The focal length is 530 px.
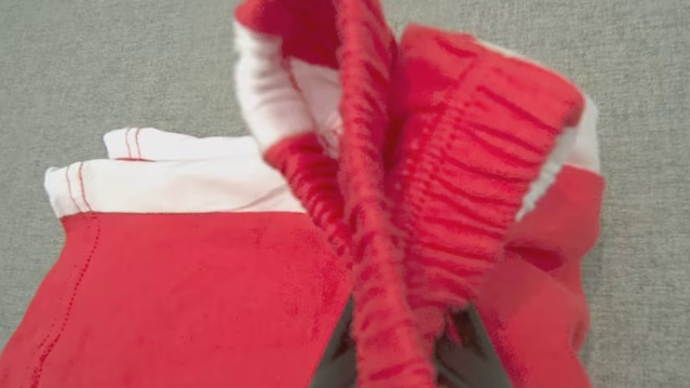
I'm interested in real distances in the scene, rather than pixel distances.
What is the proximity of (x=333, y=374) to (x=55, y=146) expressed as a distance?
25.1cm

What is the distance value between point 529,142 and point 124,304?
0.179 m

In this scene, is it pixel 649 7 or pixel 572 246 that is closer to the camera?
pixel 572 246

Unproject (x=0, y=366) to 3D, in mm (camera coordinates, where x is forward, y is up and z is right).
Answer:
(230, -74, -147)

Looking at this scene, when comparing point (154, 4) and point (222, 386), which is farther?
point (154, 4)

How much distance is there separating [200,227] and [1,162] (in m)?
0.147

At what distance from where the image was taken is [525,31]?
0.667 ft

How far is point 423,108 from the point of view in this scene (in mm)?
91

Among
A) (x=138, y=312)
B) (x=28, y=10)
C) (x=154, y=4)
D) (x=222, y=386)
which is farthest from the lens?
(x=28, y=10)

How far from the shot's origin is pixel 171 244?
21.4 centimetres

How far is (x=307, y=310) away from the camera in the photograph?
0.607ft

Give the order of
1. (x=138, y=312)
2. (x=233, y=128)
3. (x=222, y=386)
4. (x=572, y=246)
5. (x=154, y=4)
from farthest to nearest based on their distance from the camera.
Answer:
(x=154, y=4)
(x=233, y=128)
(x=138, y=312)
(x=222, y=386)
(x=572, y=246)

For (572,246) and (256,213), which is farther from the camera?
(256,213)

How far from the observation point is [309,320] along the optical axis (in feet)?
0.602

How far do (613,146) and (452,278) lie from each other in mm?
120

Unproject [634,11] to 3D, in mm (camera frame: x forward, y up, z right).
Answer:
(191, 67, 106)

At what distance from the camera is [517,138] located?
87mm

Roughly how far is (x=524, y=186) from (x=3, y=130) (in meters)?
0.301

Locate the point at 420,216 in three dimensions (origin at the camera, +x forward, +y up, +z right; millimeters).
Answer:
(86, -4, 12)

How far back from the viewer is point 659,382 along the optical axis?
0.480ft

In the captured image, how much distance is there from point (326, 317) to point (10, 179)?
0.649 ft

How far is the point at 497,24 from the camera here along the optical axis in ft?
0.685

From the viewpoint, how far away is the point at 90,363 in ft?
0.685
